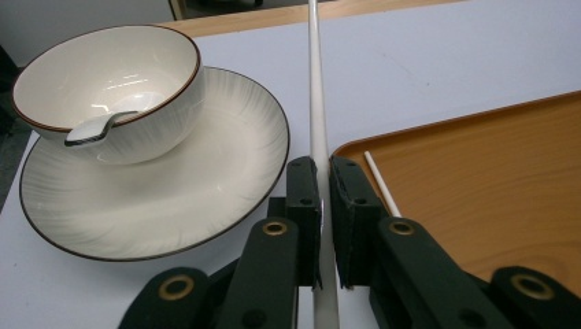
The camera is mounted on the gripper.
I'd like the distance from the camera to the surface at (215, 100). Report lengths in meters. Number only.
0.257
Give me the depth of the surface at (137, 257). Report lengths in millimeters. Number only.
156
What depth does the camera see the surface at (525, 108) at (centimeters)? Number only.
26.5
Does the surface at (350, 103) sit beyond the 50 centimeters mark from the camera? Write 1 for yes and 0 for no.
0
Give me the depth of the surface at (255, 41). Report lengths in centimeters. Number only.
35.0
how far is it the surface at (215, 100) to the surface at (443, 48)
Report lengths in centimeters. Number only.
27.0
